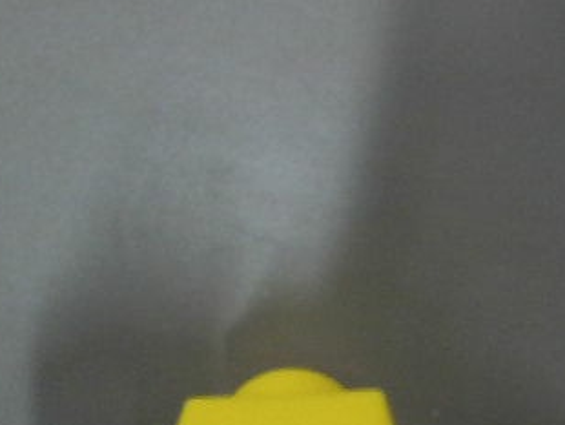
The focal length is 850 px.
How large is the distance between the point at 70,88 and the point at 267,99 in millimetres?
34

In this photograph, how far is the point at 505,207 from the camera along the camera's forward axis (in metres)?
0.143

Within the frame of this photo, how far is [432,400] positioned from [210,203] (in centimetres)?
5.3

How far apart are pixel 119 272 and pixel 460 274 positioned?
6.0cm

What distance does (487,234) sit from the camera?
0.474 feet

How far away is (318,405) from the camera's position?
131mm

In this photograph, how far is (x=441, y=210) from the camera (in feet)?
0.474

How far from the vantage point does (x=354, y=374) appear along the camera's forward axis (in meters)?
0.151

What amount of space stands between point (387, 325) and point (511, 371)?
0.078 ft

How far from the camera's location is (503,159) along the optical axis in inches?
5.59

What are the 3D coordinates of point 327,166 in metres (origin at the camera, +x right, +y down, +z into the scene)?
(0.008, -0.008, 0.145)

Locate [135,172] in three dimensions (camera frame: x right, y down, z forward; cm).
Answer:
(-2.5, -0.7, 14.8)

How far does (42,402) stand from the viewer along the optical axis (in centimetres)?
15.8

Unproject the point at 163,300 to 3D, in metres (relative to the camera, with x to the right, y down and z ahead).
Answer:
(-0.021, 0.016, 0.152)

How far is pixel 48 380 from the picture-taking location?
0.515 ft

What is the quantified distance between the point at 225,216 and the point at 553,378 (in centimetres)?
6.5

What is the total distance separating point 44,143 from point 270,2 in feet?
0.151

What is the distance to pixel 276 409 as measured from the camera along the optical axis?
5.19 inches
